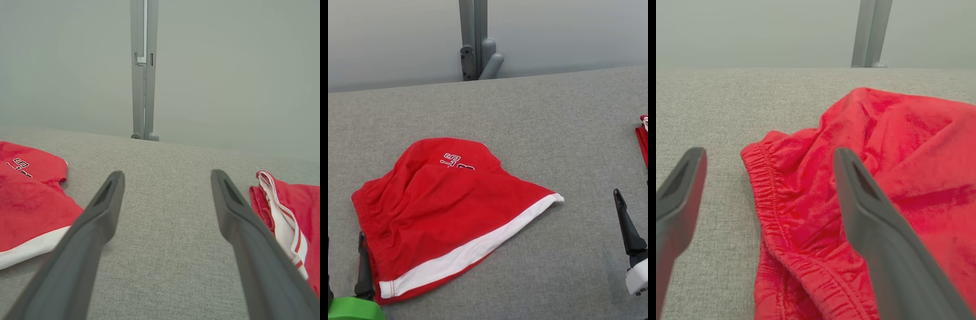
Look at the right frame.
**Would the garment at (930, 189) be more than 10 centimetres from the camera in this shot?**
Yes.

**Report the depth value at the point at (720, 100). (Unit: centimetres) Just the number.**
32.1

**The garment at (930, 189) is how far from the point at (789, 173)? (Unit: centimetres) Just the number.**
8.5

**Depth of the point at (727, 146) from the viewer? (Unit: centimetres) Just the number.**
26.3

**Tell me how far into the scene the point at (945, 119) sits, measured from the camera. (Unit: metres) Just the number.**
0.224

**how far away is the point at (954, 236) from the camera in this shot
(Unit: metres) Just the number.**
0.178

